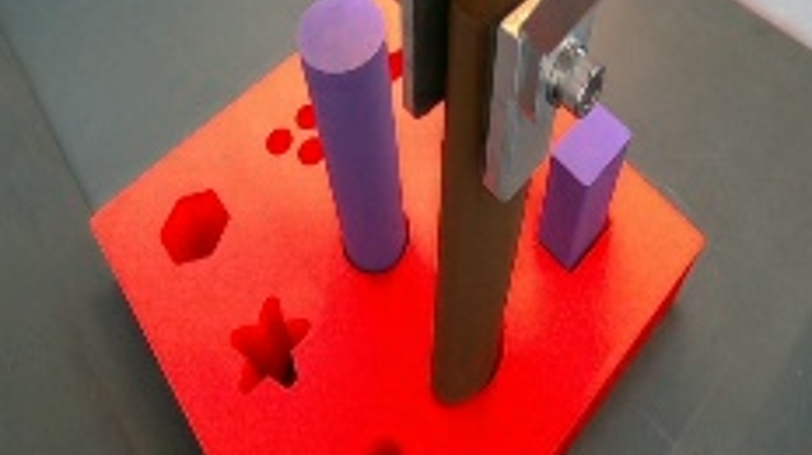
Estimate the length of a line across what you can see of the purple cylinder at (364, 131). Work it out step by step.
Physical size ≈ 2.7 cm
Edges: (323, 136), (392, 128)
Size in pixels = √((392 - 323)² + (136 - 128)²) = 69 px
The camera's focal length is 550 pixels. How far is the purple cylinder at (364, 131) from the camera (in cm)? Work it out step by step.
Depth = focal length · physical size / size in pixels = 550 · 2.7 / 69 = 21.5 cm
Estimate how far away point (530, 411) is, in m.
0.244
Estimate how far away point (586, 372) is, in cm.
25.1
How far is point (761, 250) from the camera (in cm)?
33.2
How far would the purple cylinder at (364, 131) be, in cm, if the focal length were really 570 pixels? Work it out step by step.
Depth = focal length · physical size / size in pixels = 570 · 2.7 / 69 = 22.3 cm
